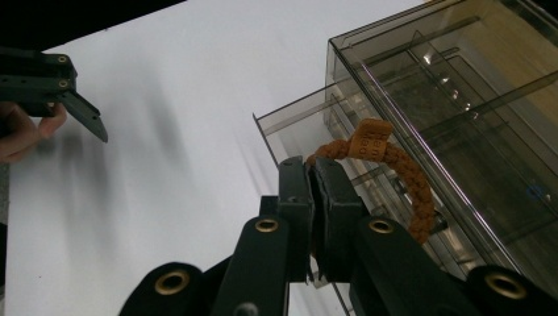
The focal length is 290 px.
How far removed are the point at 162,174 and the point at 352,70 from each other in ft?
0.669

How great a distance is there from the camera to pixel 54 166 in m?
0.301

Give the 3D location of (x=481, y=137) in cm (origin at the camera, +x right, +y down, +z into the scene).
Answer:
(17.6, -1.8, 24.6)

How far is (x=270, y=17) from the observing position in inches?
14.22

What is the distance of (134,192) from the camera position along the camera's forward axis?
27.8 cm

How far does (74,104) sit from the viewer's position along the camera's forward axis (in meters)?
0.214

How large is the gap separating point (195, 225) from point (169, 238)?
26 millimetres

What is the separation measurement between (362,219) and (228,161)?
0.723 ft

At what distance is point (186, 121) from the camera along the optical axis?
0.307 metres

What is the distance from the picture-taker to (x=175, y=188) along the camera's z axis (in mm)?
276

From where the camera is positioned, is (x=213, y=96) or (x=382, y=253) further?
(x=213, y=96)

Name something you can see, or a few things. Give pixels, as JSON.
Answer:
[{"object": "smoky clear drawer box", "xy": [461, 99]}, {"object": "orange braided bracelet", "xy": [409, 181]}]

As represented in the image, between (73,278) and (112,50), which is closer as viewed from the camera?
(73,278)

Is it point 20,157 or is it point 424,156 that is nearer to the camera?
point 424,156

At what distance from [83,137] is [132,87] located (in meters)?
0.077

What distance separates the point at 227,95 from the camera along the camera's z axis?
31.6cm

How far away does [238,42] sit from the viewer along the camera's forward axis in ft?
1.141

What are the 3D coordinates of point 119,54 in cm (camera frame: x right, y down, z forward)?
(-20.1, -13.2, 36.0)
